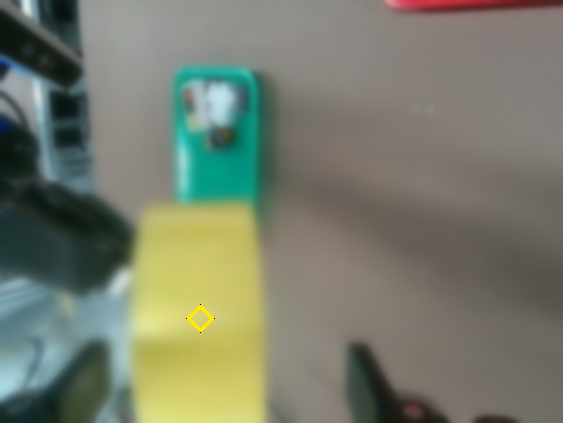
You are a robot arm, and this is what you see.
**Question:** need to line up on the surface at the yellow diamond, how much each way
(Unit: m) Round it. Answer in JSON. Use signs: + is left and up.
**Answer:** {"left_m": 0.01, "up_m": 0.02}

